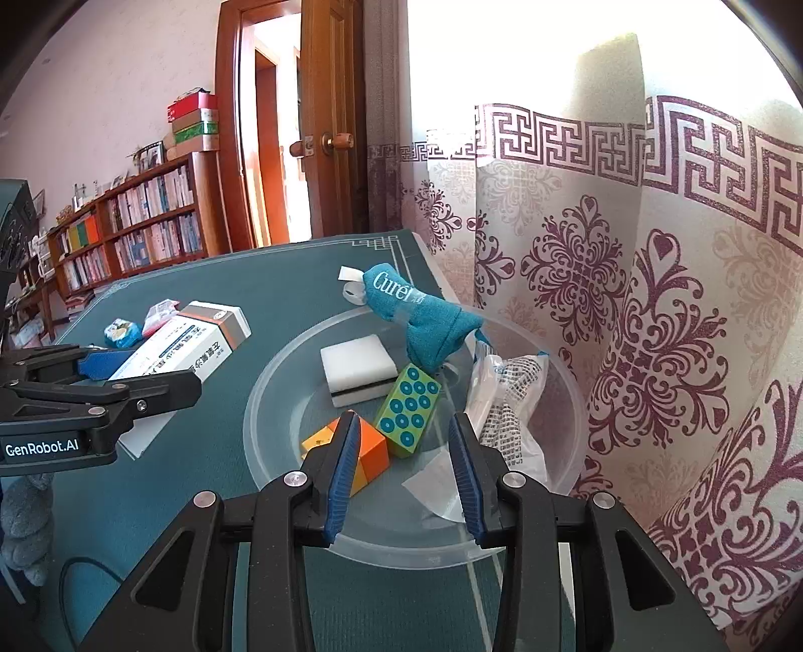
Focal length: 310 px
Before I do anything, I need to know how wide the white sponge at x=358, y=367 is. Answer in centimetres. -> Best guess: 5.0 centimetres.
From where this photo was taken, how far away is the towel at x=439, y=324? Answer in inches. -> The camera is 9.0 inches from the towel at x=439, y=324.
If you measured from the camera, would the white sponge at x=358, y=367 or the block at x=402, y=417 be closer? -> Going with the block.
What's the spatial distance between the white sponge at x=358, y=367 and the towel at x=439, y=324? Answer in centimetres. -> 6.7 centimetres
